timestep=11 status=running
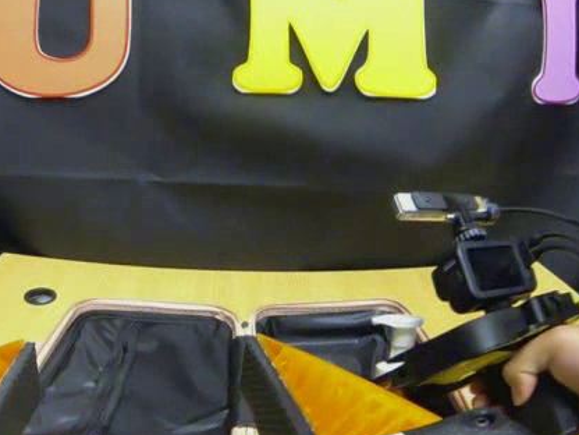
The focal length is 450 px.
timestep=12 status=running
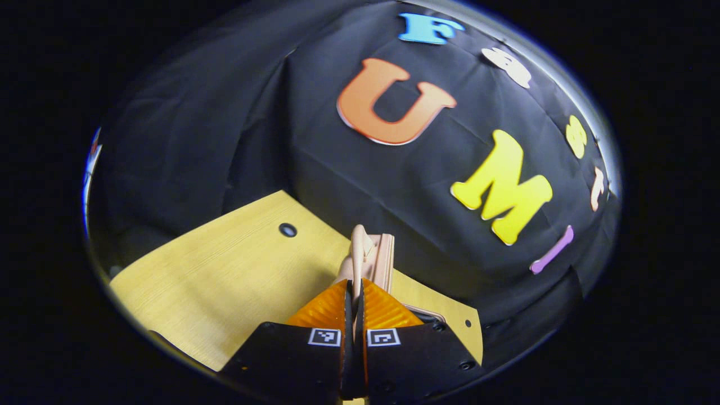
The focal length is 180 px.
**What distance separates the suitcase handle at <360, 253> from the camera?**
5.2 inches.

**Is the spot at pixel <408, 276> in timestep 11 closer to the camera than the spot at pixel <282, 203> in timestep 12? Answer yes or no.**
No.

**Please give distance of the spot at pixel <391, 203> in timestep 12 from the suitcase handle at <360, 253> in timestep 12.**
14.3 inches.

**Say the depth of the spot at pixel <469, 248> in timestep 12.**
18.5 inches.

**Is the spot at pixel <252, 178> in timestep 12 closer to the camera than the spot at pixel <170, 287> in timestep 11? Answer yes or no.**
Yes.

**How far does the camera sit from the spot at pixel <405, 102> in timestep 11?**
26.7 inches.

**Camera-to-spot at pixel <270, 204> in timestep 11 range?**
28.3 inches.

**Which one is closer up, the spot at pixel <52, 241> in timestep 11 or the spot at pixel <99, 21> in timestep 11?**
The spot at pixel <99, 21> in timestep 11.

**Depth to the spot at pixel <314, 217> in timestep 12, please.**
20.9 inches.

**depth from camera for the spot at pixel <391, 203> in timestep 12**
19.0 inches.

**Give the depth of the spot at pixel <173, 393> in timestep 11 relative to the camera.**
16.2 inches.

